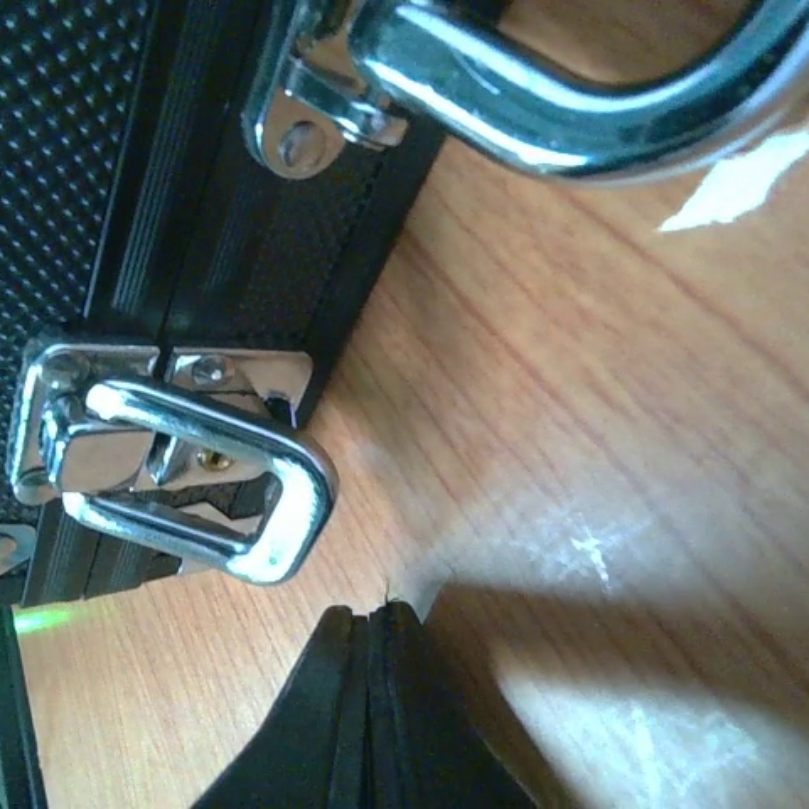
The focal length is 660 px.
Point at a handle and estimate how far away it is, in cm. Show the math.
Pixel: (551, 122)
Edges: (380, 90), (806, 90)
Size in pixels = 806 - 380 = 426 px
True size ≈ 3.5 cm
Depth = focal length * true size / size in pixels = 660 * 3.5 / 426 = 5.4 cm
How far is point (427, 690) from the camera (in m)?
0.065
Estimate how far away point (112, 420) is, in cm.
8.1
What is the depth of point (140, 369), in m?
0.085
